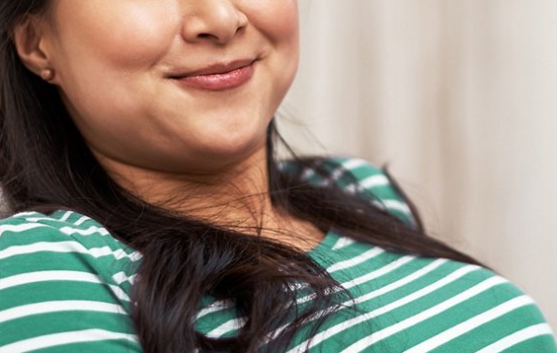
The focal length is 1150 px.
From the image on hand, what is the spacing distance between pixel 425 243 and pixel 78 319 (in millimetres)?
417

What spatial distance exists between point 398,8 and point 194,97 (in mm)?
1951

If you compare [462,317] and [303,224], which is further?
[303,224]

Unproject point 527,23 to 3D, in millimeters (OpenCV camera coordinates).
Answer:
(642, -398, 2921)

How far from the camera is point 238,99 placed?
960 millimetres

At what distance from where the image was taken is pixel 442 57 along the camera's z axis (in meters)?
2.83

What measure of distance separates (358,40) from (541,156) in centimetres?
58

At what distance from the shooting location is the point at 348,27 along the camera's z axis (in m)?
2.85

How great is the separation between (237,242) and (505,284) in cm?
24

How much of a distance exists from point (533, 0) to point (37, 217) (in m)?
2.27

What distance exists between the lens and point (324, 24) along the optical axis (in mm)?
2890

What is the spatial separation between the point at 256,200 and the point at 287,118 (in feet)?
0.91

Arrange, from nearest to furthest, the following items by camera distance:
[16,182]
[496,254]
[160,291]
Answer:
1. [160,291]
2. [16,182]
3. [496,254]

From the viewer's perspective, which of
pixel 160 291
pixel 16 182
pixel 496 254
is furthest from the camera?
pixel 496 254

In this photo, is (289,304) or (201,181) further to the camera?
(201,181)

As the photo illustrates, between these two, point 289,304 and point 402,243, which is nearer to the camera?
point 289,304

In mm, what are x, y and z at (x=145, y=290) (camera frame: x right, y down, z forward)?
(-89, 77, 798)

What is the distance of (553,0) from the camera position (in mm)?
2905

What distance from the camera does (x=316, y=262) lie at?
0.94 meters

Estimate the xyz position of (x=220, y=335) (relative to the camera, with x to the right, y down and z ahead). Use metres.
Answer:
(-0.04, 0.11, 0.83)

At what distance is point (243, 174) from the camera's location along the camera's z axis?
1.05m

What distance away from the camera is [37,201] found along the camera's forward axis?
0.96 m

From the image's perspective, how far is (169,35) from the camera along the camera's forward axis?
912 millimetres
